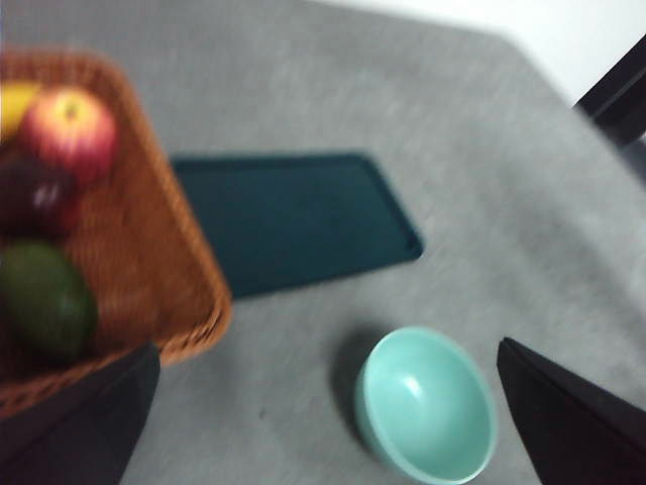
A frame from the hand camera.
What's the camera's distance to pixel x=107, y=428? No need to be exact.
The distance from the camera to pixel x=107, y=428 is 10 centimeters.
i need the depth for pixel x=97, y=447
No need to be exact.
The estimated depth of pixel x=97, y=447 from the camera is 10 centimeters.
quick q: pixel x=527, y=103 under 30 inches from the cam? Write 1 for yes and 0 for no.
0
